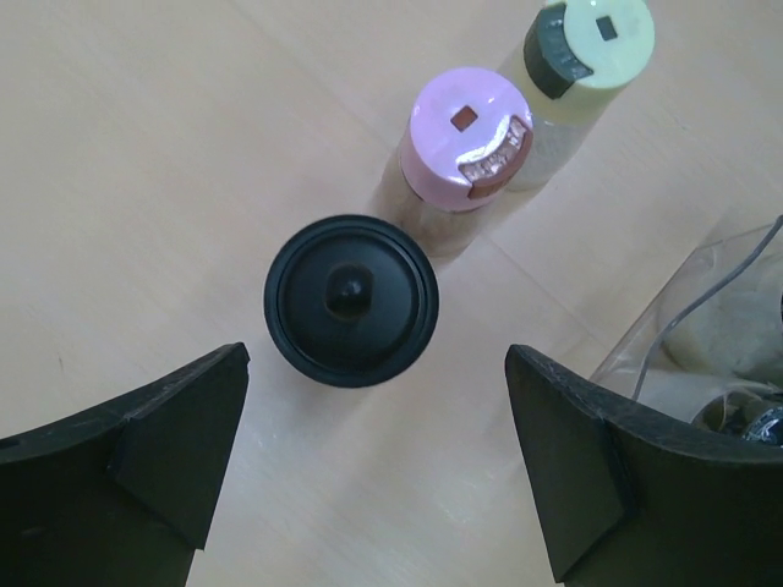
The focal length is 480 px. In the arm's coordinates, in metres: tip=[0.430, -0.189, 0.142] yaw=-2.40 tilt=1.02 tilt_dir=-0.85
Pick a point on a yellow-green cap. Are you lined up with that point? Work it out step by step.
Yellow-green cap: pixel (590, 42)
Going straight down, the gripper lands at: (376, 353)
Error right in the image ≈ 0.079 m
Error up in the image ≈ 0.115 m
Image right, in the arm's axes = (cos(yaw), sin(yaw)) = (cos(-2.40), sin(-2.40)) = (-0.737, -0.675)
Image up, in the arm's axes = (-sin(yaw), cos(yaw)) = (0.675, -0.737)
Move = error right × image right + error up × image up = 0.079 × (-0.737, -0.675) + 0.115 × (0.675, -0.737) = (0.019, -0.138) m
Goal = tip + move = (0.430, -0.189) + (0.019, -0.138) = (0.449, -0.327) m
Length of the move = √(0.019² + (-0.138)²) = 0.139 m
Lined up (within 0.02 m)? 0.139 ≥ 0.02, so no
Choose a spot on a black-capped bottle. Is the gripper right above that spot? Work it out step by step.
Black-capped bottle: pixel (351, 300)
Going straight down, the gripper lands at: (376, 353)
Error right in the image ≈ -0.009 m
Error up in the image ≈ 0.017 m
Image right, in the arm's axes = (cos(yaw), sin(yaw)) = (cos(-2.40), sin(-2.40)) = (-0.737, -0.675)
Image up, in the arm's axes = (-sin(yaw), cos(yaw)) = (0.675, -0.737)
Move = error right × image right + error up × image up = -0.009 × (-0.737, -0.675) + 0.017 × (0.675, -0.737) = (0.018, -0.006) m
Goal = tip + move = (0.430, -0.189) + (0.018, -0.006) = (0.448, -0.195) m
Length of the move = √(0.018² + (-0.006)²) = 0.019 m
Lined up (within 0.02 m)? 0.019 < 0.02, so yes
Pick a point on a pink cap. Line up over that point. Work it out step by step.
Pink cap: pixel (467, 137)
Going straight down, the gripper lands at: (376, 353)
Error right in the image ≈ 0.033 m
Error up in the image ≈ 0.077 m
Image right, in the arm's axes = (cos(yaw), sin(yaw)) = (cos(-2.40), sin(-2.40)) = (-0.737, -0.675)
Image up, in the arm's axes = (-sin(yaw), cos(yaw)) = (0.675, -0.737)
Move = error right × image right + error up × image up = 0.033 × (-0.737, -0.675) + 0.077 × (0.675, -0.737) = (0.028, -0.079) m
Goal = tip + move = (0.430, -0.189) + (0.028, -0.079) = (0.458, -0.268) m
Length of the move = √(0.028² + (-0.079)²) = 0.084 m
Lined up before the move (within 0.02 m)? 0.084 ≥ 0.02, so no
